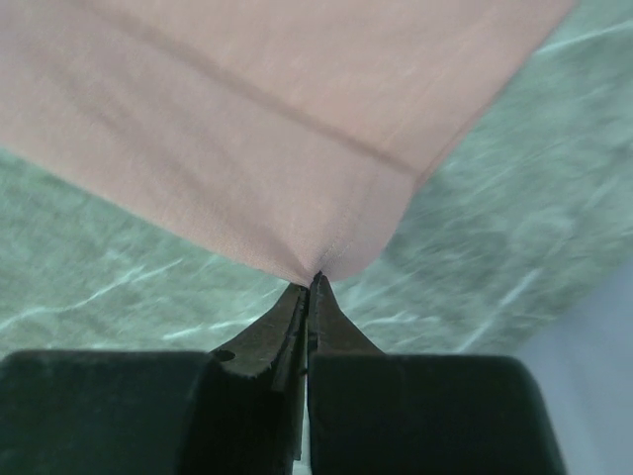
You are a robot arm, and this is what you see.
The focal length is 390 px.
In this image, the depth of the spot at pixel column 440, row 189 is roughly 20.3 cm.
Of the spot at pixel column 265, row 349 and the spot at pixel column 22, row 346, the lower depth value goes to the spot at pixel column 265, row 349.
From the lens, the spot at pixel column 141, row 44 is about 16.3 cm away.
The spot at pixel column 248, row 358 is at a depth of 7.3 cm.
